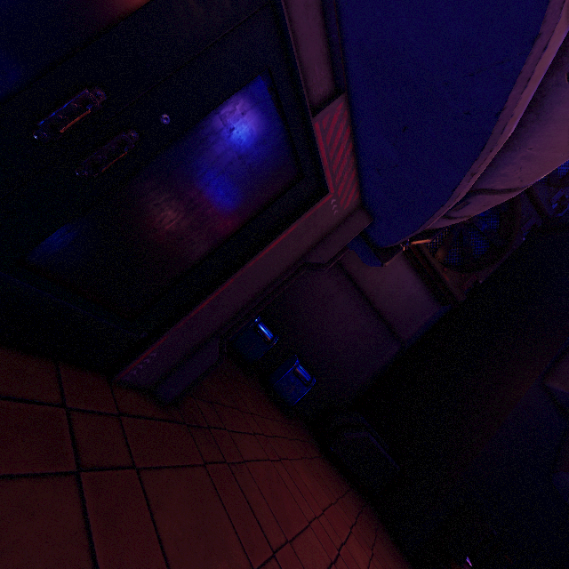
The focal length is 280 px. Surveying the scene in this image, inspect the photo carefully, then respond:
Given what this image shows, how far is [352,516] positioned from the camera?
18.1ft

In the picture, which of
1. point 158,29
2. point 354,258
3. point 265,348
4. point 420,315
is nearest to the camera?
point 158,29

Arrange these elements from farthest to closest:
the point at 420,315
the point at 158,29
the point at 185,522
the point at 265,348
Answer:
the point at 420,315, the point at 265,348, the point at 185,522, the point at 158,29

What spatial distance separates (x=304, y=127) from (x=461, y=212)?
1.89 metres

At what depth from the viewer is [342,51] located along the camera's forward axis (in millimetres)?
1943

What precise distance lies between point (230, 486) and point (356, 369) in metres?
7.17

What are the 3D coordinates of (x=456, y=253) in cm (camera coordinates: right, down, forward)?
(557, -99, 921)

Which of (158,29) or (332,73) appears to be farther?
(332,73)

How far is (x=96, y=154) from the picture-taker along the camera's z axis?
1514 millimetres

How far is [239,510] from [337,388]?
704 centimetres

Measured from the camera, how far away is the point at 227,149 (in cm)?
199

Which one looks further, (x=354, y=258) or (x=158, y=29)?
(x=354, y=258)

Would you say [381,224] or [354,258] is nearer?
[381,224]

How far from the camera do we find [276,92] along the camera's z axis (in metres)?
1.95

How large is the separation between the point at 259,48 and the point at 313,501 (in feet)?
17.9

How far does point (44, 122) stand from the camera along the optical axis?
1329mm

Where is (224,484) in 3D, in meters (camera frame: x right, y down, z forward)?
(-0.57, 1.91, 2.72)

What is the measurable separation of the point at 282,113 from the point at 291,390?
23.0 ft

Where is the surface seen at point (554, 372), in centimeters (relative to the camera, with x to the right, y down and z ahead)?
(748, 243, 789)

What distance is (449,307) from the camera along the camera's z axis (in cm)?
1151

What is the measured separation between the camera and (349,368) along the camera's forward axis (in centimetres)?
923

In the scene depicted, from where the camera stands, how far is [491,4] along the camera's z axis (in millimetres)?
1199

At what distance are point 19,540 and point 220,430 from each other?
2442mm
